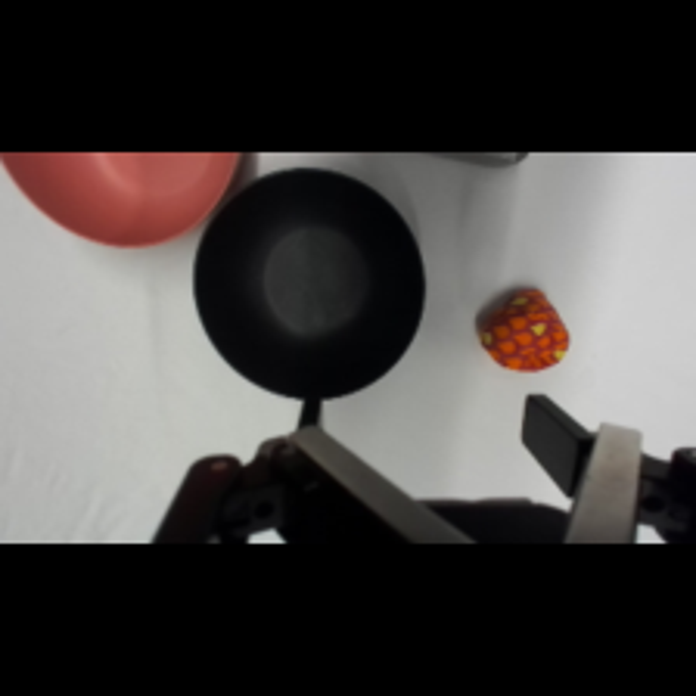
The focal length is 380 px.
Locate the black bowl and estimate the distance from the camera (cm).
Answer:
[309, 284], 33.7 cm

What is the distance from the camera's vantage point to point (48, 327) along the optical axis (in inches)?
14.07

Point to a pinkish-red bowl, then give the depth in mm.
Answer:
(125, 194), 320 mm

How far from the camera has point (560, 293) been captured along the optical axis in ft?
1.109

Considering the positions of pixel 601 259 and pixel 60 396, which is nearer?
pixel 601 259

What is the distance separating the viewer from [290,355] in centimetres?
33.7

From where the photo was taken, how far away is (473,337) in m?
0.351

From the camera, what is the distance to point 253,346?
0.323 m

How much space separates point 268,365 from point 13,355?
10.30 inches

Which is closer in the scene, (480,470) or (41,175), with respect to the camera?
(41,175)

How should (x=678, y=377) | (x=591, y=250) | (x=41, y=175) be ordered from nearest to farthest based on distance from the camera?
(x=41, y=175), (x=591, y=250), (x=678, y=377)

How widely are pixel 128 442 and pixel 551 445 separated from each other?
15.86 inches

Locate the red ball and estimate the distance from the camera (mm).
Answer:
(523, 330), 293 mm

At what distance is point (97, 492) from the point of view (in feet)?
1.345

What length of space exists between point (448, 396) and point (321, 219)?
20.4 cm

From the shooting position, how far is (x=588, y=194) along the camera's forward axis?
0.314m

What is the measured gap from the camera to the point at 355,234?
32.1 cm

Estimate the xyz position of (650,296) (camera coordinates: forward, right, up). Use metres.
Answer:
(0.336, 0.270, 0.050)

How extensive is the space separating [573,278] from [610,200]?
67mm

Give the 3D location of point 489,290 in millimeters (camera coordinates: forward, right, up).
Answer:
(338, 126, 56)
